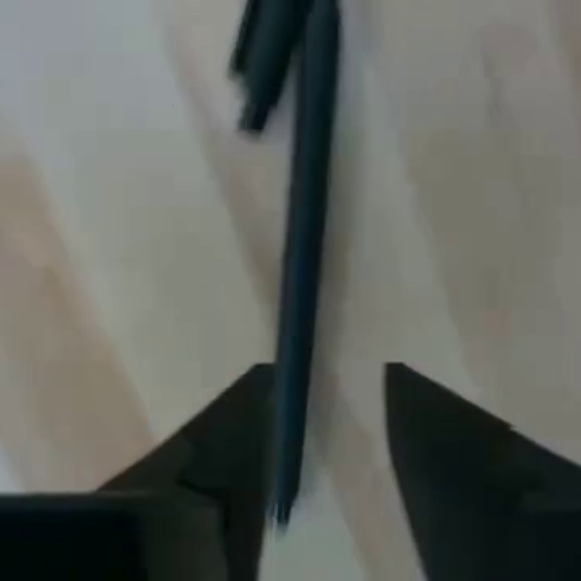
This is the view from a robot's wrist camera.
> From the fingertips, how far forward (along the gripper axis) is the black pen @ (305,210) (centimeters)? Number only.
3
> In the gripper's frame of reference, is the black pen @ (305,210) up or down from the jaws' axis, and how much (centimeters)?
up by 3
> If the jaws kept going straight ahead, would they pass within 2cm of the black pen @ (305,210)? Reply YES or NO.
NO
